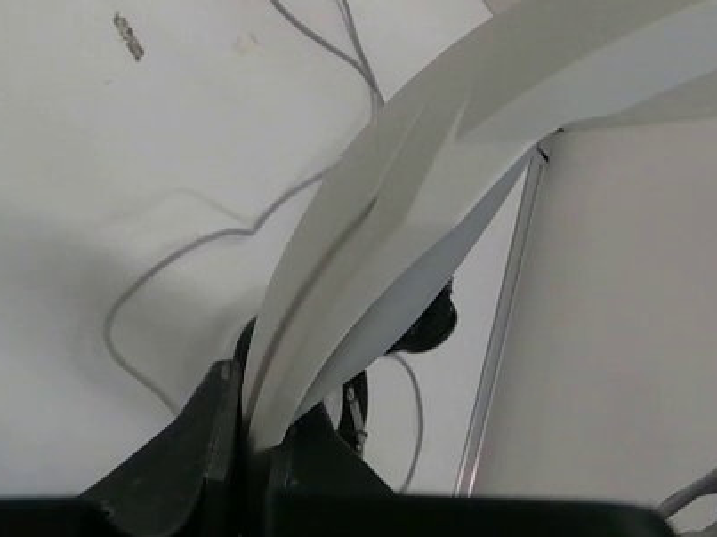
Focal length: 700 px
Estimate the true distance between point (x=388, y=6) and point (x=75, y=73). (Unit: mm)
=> Roughly 349 millimeters
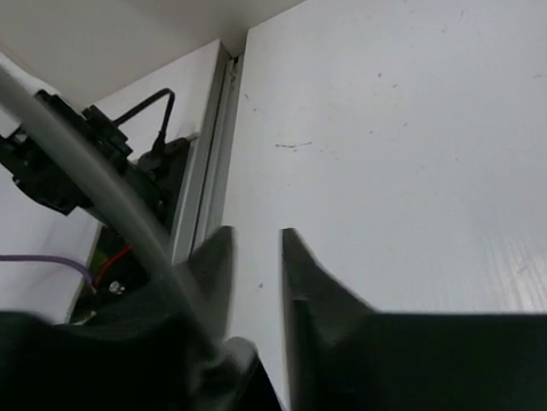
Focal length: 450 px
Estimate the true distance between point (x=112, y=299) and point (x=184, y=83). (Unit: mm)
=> Roughly 315 millimeters
